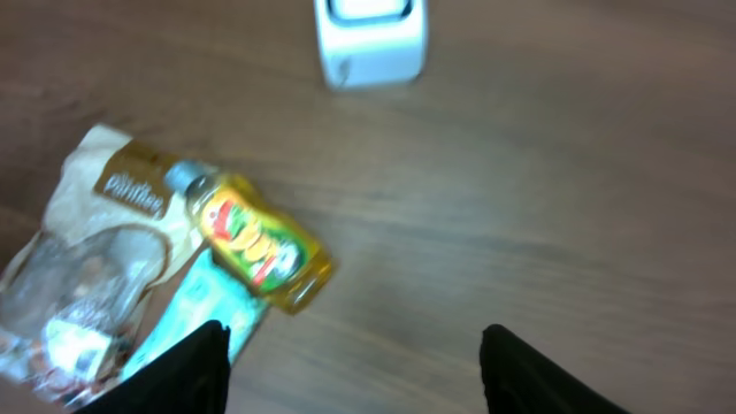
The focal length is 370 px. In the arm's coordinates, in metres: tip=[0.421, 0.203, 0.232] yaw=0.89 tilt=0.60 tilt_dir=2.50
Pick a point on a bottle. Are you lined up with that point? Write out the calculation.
Bottle: pixel (271, 253)
Spot straight below the gripper: (371, 291)
Offset right in the picture ≈ -0.076 m
Offset up in the picture ≈ 0.030 m
Picture right, in the arm's axes = (cos(yaw), sin(yaw)) = (cos(0.89), sin(0.89)) = (0.629, 0.777)
Picture up, in the arm's axes = (-sin(yaw), cos(yaw)) = (-0.777, 0.629)
Move = offset right · picture right + offset up · picture up = -0.076 · (0.629, 0.777) + 0.030 · (-0.777, 0.629) = (-0.071, -0.040) m
New position = tip + move = (0.421, 0.203) + (-0.071, -0.040) = (0.350, 0.163) m
Length of the move = √((-0.071)² + (-0.040)²) = 0.081 m
Lined up (within 0.02 m)? 0.081 ≥ 0.02, so no
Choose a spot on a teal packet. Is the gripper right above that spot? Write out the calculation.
Teal packet: pixel (211, 298)
Spot straight below the gripper: (371, 291)
Offset right in the picture ≈ -0.129 m
Offset up in the picture ≈ -0.006 m
Picture right, in the arm's axes = (cos(yaw), sin(yaw)) = (cos(0.89), sin(0.89)) = (0.629, 0.777)
Picture up, in the arm's axes = (-sin(yaw), cos(yaw)) = (-0.777, 0.629)
Move = offset right · picture right + offset up · picture up = -0.129 · (0.629, 0.777) + (-0.006) · (-0.777, 0.629) = (-0.076, -0.104) m
New position = tip + move = (0.421, 0.203) + (-0.076, -0.104) = (0.345, 0.099) m
Length of the move = √((-0.076)² + (-0.104)²) = 0.129 m
Lined up (within 0.02 m)? 0.129 ≥ 0.02, so no
